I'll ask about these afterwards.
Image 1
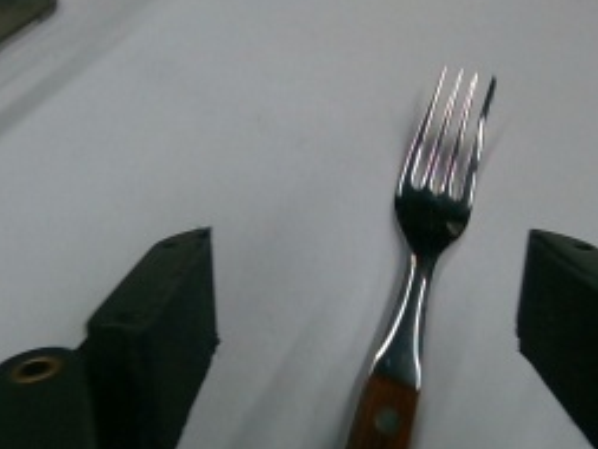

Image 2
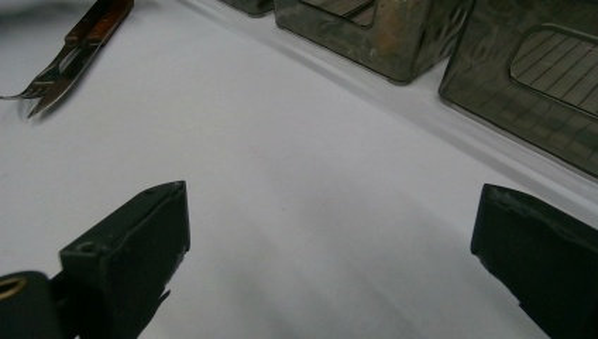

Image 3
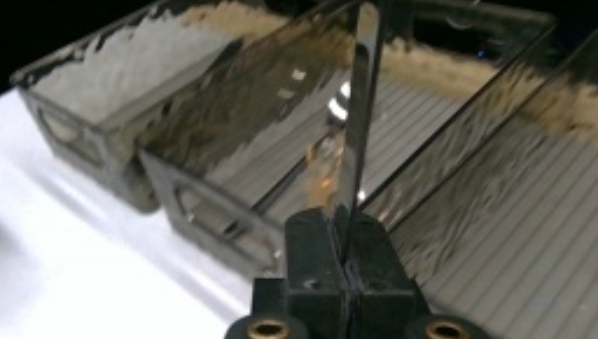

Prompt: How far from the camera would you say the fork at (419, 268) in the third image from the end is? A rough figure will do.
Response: about 144 mm

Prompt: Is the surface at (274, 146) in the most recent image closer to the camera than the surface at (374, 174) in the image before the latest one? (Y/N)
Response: N

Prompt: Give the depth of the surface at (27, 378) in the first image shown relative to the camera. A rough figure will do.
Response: about 65 mm

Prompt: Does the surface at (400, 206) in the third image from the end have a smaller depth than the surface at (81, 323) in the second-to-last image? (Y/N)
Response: N

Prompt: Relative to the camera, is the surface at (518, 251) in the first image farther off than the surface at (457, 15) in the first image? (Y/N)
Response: N

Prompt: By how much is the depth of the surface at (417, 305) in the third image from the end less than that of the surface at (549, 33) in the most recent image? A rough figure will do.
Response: 224 mm

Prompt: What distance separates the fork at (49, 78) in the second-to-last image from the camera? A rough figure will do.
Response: about 238 mm

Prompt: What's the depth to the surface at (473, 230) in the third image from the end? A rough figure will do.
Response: about 155 mm

